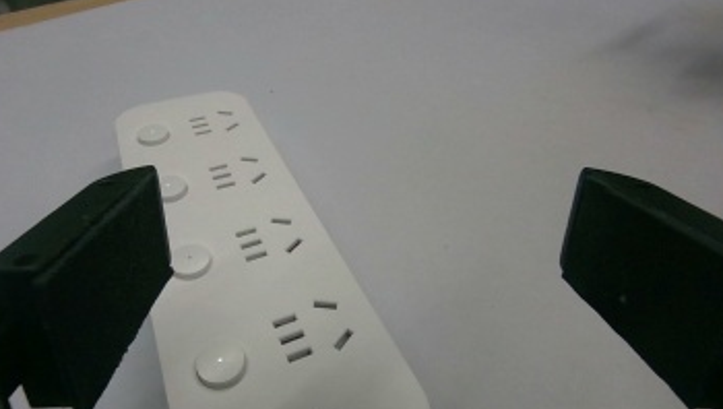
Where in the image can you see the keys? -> not in frame
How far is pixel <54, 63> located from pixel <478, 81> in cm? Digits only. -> 32.0
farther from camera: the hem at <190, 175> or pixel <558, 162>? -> hem not visible
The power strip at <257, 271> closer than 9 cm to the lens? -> nope
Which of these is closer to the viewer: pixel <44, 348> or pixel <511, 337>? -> pixel <44, 348>
